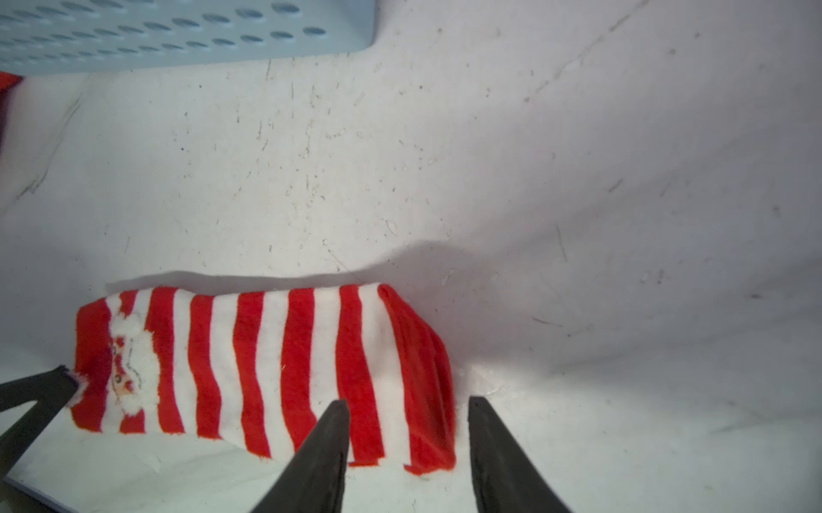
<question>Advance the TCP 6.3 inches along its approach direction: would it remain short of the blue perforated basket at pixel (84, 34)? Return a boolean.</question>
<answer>False</answer>
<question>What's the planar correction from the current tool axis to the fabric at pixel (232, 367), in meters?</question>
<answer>0.094 to the left, then 0.034 down</answer>
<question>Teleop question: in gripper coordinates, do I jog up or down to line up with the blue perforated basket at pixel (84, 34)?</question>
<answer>up</answer>
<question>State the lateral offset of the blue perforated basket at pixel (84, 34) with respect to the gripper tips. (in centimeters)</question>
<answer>13.9 to the left</answer>
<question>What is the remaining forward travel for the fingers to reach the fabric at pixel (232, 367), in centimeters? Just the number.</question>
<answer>4.9</answer>
